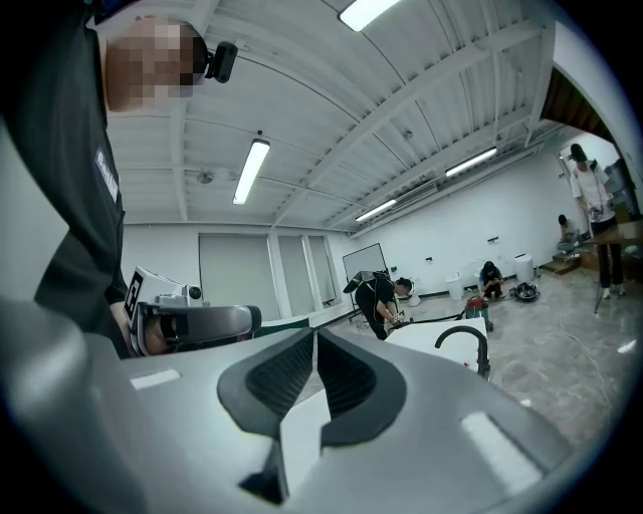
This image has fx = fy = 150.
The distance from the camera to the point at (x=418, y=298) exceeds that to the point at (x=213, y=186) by 1.54 meters.
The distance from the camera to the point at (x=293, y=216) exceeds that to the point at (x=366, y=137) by 2.25 meters.
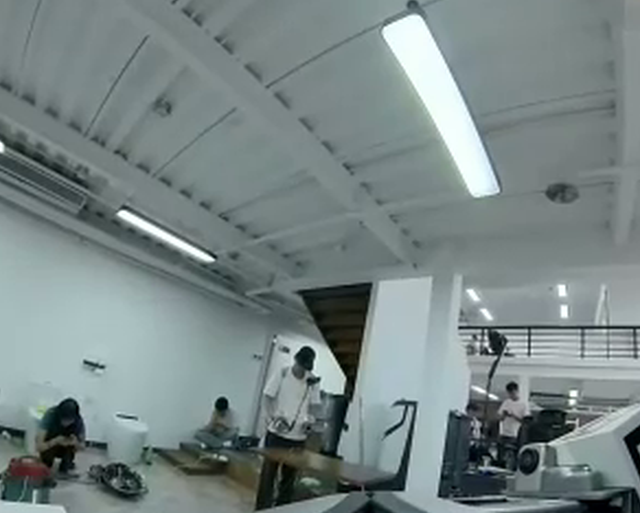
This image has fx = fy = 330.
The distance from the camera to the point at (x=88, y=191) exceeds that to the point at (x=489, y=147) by 1.28 meters.
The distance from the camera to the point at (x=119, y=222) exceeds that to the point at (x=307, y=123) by 2.05 meters.
